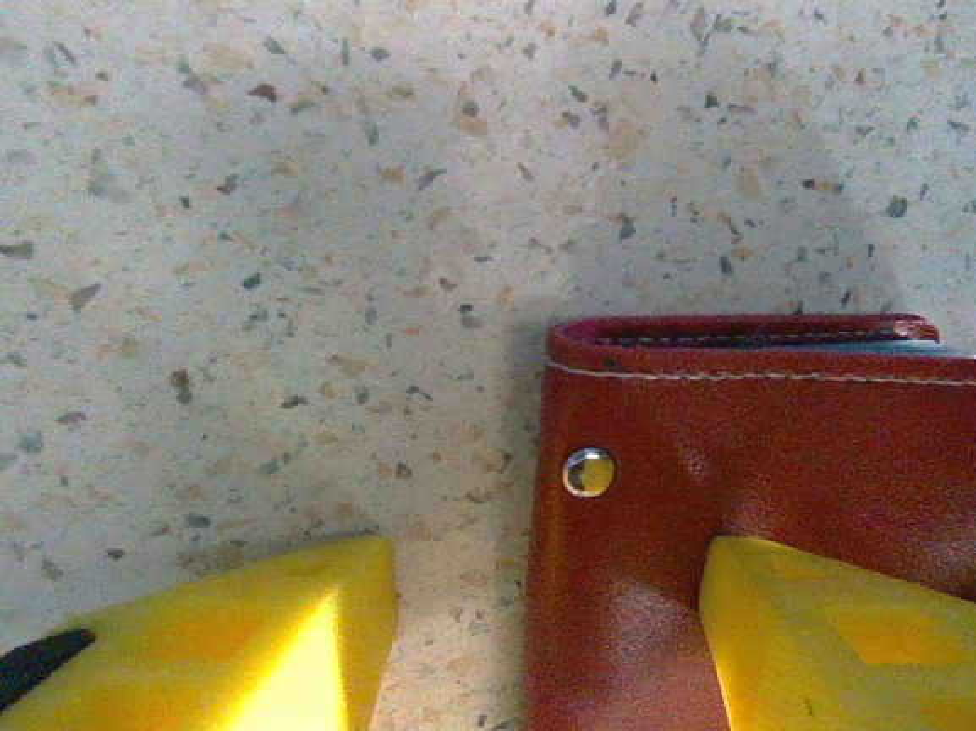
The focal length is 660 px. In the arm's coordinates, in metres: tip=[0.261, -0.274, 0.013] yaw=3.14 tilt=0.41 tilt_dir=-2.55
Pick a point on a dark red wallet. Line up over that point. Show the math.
Dark red wallet: pixel (926, 469)
Going straight down, the gripper lands at: (550, 565)
Gap right in the picture ≈ 0.049 m
Gap up in the picture ≈ 0.015 m
Picture right, in the arm's axes = (cos(yaw), sin(yaw)) = (cos(3.14), sin(3.14)) = (-1.000, 0.002)
Picture up, in the arm's axes = (-sin(yaw), cos(yaw)) = (-0.002, -1.000)
Move = gap right * picture right + gap up * picture up = 0.049 * (-1.000, 0.002) + 0.015 * (-0.002, -1.000) = (-0.049, -0.015) m
Target = tip + move = (0.261, -0.274) + (-0.049, -0.015) = (0.212, -0.289) m
Length of the move = sqrt((-0.049)^2 + (-0.015)^2) = 0.051 m
Lined up to begin with (within 0.02 m)? 0.051 >= 0.02, so no
